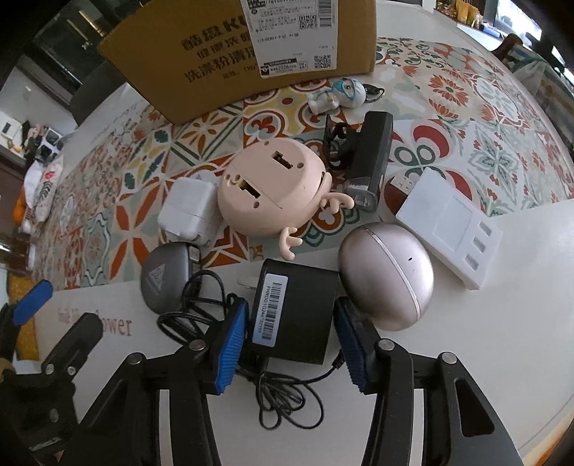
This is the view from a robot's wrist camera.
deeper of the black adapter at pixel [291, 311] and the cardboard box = cardboard box
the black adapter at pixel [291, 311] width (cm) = 3.9
